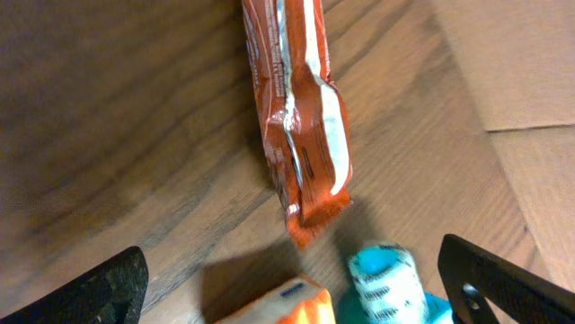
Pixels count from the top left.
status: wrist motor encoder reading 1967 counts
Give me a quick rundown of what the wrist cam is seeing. A shiny reddish-brown wrapped item lies on a dark wood-grain surface, with an orange shiny item and a teal one near the bottom edge. Black gripper fingertips show in both lower corners. A plain tan surface fills the upper right, and the background is blurry.
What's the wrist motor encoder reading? The wrist motor encoder reads 1967 counts.
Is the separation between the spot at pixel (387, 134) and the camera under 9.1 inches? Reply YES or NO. YES.
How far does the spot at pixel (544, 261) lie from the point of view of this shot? 10.5 inches.
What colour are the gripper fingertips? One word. Black
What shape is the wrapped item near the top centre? Long and narrow
